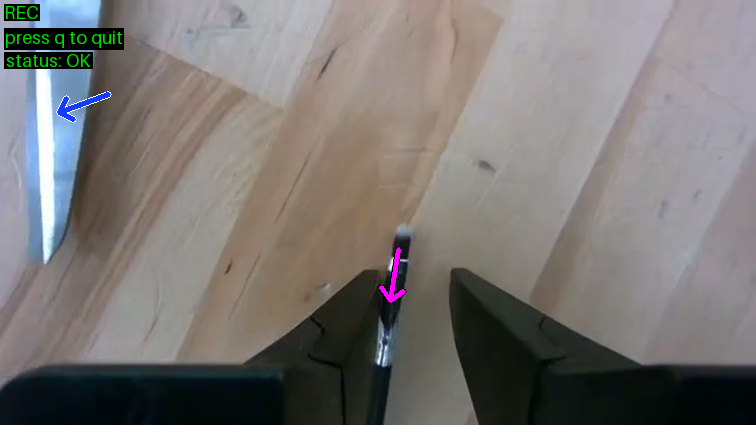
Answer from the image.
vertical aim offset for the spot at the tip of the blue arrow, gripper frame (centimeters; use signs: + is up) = 4.9
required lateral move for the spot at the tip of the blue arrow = left
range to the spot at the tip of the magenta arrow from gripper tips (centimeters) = 1.3
